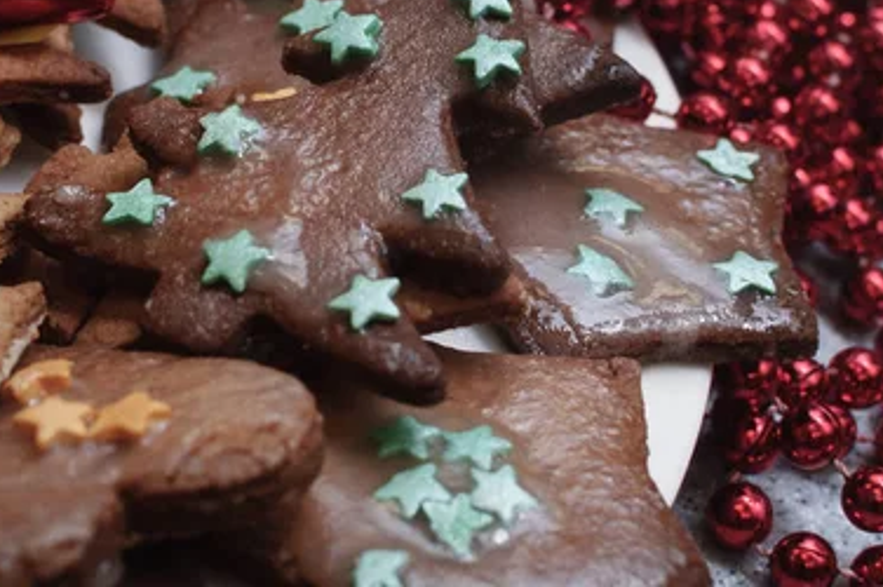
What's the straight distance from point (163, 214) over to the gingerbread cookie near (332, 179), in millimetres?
Roughly 24 millimetres in a straight line.
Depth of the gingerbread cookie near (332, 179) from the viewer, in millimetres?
The depth is 361 millimetres.
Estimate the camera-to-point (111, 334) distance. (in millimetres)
Approximately 363 millimetres.
